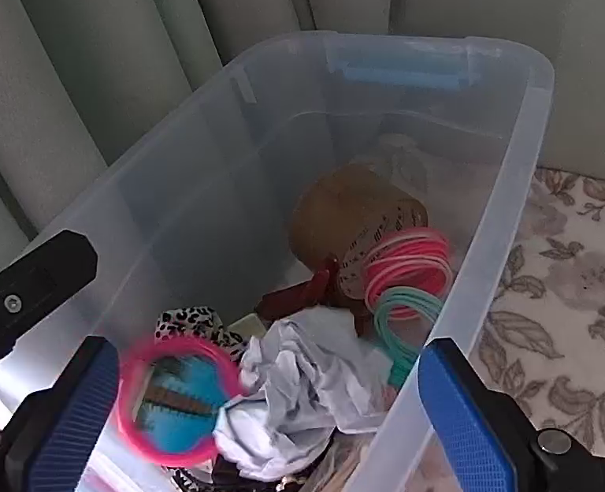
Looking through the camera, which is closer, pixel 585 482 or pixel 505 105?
pixel 585 482

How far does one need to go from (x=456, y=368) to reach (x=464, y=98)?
0.232 m

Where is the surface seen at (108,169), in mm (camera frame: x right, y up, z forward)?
(-107, 42, 249)

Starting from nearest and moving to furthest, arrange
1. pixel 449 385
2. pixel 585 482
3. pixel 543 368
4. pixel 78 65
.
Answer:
pixel 585 482 → pixel 449 385 → pixel 78 65 → pixel 543 368

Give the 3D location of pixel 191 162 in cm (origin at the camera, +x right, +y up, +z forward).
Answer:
(-7.0, 5.2, 29.4)

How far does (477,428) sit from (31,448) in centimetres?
8.2

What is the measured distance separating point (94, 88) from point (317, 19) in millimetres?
191

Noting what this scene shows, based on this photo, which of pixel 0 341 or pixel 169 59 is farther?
pixel 169 59

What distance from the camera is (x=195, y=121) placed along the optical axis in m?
0.286

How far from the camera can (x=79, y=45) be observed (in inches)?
8.45

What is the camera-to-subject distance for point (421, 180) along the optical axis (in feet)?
1.128

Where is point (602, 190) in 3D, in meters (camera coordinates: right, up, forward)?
(0.269, 0.044, 0.369)

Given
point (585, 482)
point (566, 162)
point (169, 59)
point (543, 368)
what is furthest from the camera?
point (566, 162)

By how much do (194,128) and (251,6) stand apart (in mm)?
108

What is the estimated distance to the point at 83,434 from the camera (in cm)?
8.6

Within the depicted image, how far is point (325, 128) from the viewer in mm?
349

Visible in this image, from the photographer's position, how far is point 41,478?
0.218 feet

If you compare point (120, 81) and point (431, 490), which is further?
point (431, 490)

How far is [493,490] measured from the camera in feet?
0.248

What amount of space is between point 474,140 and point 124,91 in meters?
0.222

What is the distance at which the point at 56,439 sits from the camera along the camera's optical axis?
75 mm

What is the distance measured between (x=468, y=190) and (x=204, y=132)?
18.7cm

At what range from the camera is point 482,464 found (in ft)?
0.269
